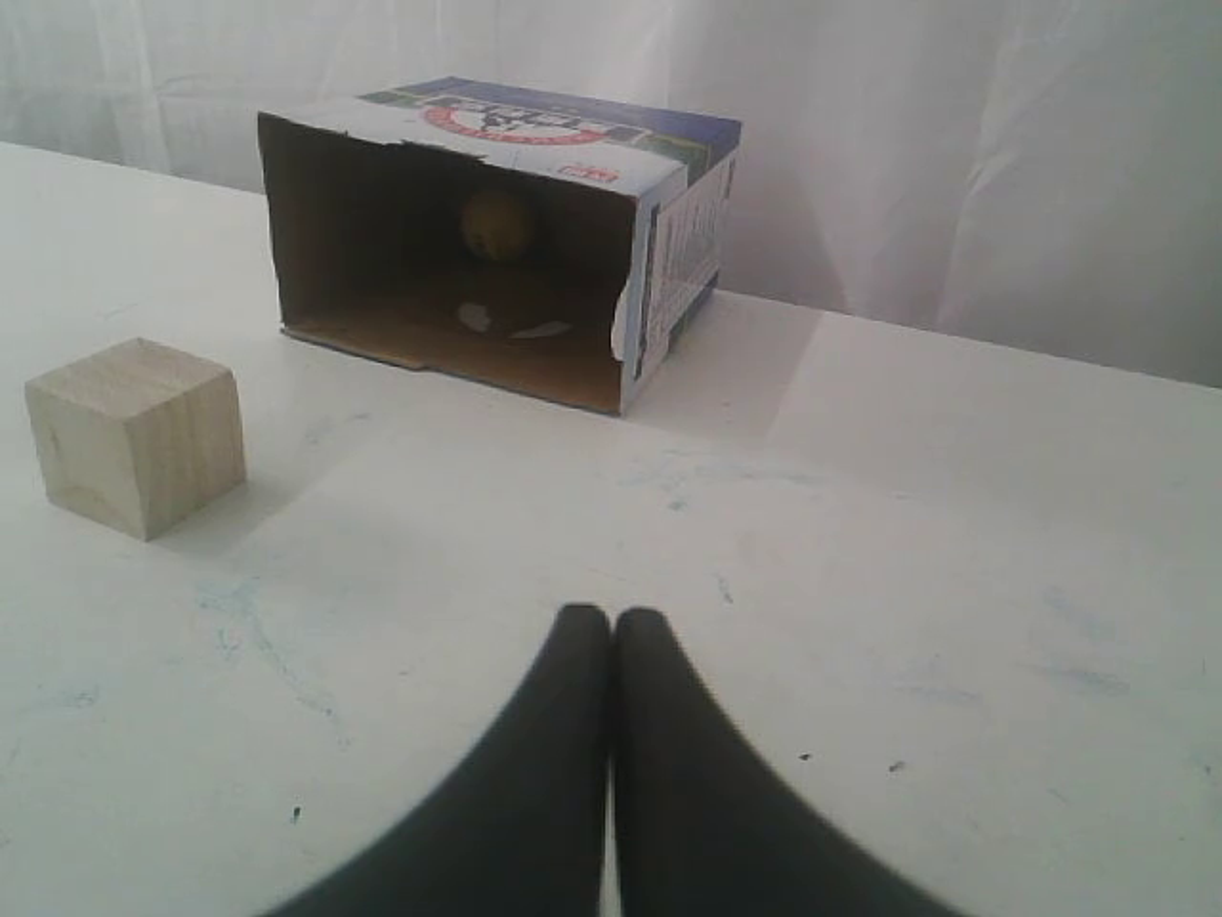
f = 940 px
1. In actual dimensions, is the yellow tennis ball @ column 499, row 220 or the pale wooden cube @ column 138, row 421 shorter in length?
yellow tennis ball
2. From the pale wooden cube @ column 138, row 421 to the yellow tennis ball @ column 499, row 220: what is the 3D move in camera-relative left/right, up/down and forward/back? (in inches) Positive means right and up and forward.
[4.5, 6.1, 12.8]
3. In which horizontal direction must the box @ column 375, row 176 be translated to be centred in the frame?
right
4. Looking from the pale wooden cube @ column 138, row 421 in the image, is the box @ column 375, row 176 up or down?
up
